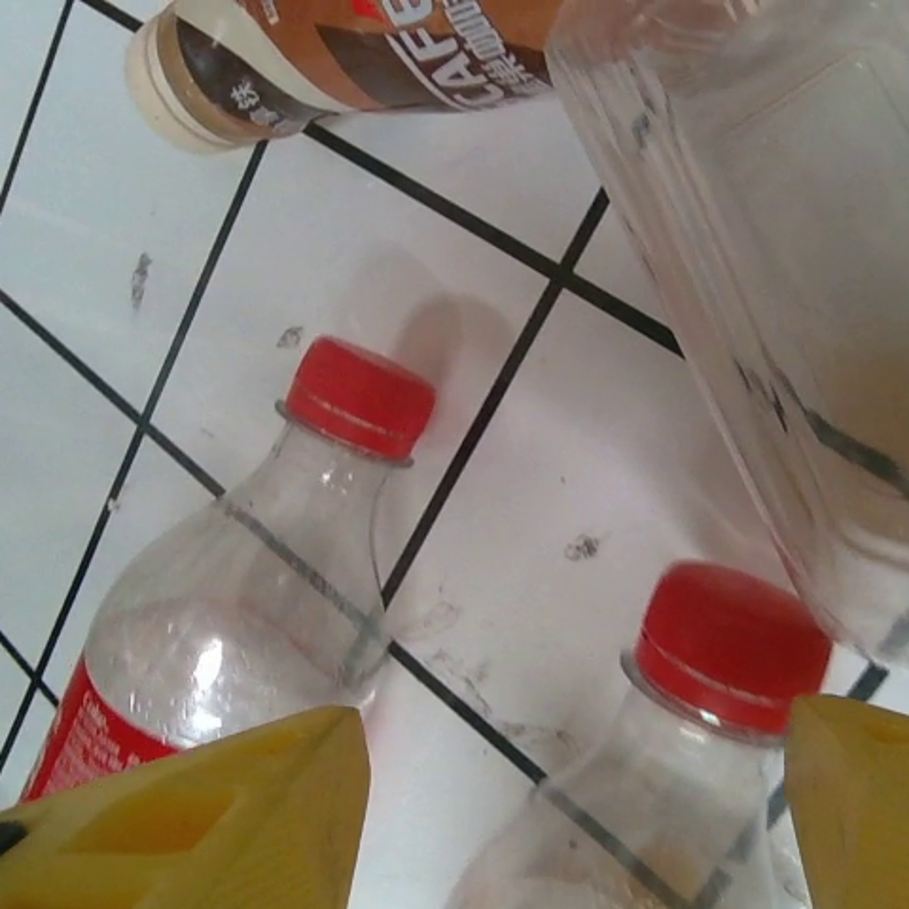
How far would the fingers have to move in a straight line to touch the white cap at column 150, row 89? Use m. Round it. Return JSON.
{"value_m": 0.18}
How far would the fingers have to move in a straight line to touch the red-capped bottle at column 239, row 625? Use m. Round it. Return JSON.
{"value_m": 0.09}
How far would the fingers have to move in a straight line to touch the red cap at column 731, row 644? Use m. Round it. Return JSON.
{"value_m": 0.03}
